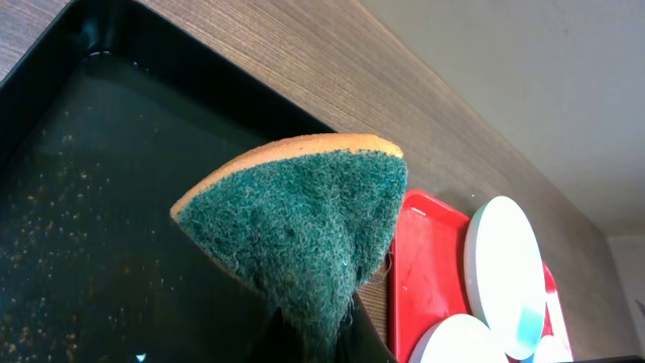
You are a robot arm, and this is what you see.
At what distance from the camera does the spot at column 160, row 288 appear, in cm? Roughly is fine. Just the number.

16

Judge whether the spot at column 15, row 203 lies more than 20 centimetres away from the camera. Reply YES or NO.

NO

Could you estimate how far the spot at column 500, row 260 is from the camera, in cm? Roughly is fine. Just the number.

42

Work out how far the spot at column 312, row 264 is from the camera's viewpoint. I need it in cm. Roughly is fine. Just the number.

7

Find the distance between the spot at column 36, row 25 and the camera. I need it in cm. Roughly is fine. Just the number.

17

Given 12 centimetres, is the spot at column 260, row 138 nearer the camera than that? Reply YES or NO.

NO

